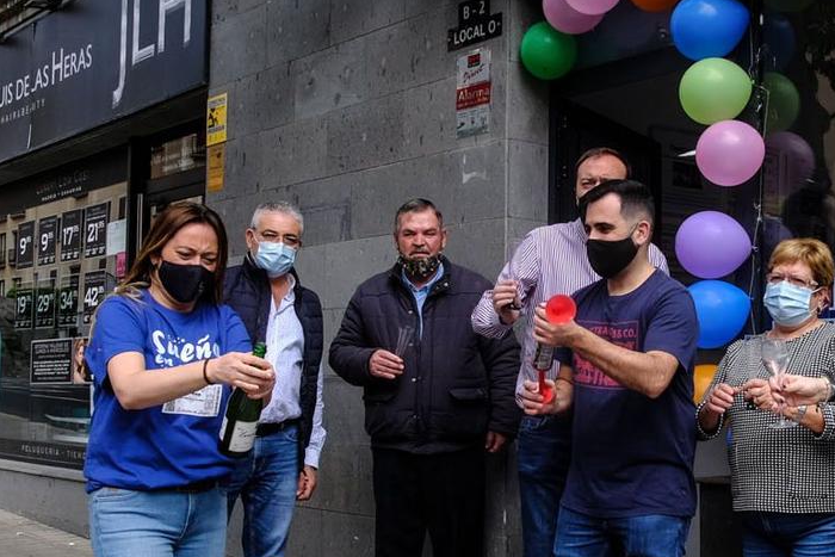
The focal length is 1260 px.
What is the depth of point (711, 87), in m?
4.89
